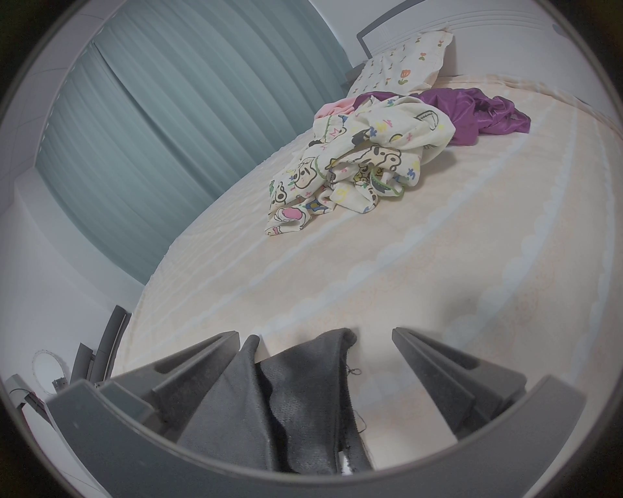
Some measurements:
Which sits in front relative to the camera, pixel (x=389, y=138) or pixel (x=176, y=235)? pixel (x=389, y=138)
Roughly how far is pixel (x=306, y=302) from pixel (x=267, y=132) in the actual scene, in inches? 57.4 inches
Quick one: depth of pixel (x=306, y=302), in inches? 5.7 inches
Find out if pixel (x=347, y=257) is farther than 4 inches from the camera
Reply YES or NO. YES
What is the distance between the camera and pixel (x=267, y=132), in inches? 45.6 inches
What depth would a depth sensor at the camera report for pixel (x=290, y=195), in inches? 8.4 inches
